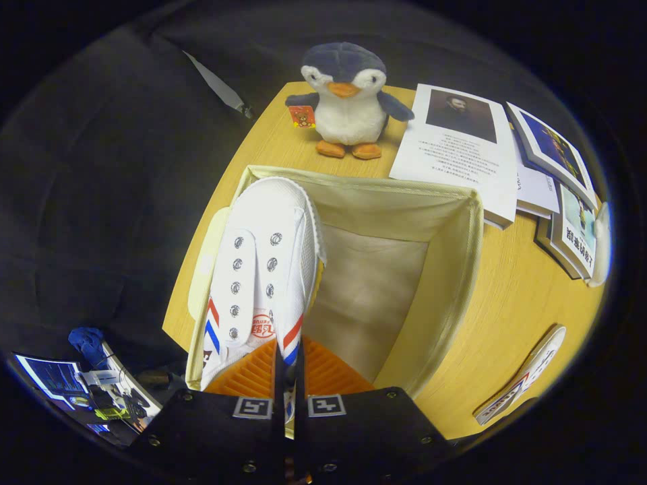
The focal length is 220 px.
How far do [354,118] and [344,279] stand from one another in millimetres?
261

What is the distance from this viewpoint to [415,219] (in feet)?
0.66

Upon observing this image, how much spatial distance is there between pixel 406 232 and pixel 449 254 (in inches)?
3.16

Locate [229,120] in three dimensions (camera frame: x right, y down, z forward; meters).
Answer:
(-0.360, -0.588, 0.720)

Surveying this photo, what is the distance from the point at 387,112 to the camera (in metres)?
0.25

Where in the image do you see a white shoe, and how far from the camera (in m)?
(263, 269), 0.129 m

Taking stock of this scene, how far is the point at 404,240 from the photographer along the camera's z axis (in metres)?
0.30

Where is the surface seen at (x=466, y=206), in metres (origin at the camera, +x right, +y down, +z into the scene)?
(0.108, -0.031, 0.139)

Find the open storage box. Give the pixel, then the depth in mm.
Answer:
[468, 269], 128 mm

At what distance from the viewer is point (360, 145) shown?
0.33m

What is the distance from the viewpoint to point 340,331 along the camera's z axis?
286mm

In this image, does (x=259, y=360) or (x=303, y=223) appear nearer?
(x=259, y=360)

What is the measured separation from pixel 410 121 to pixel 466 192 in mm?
223

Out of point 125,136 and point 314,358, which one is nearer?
point 314,358

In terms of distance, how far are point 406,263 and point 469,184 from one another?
149 millimetres

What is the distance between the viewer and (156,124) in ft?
1.51

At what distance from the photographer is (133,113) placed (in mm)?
357

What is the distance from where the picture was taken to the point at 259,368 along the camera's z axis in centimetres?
9.1

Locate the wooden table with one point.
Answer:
(519, 303)

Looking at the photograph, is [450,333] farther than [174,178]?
No
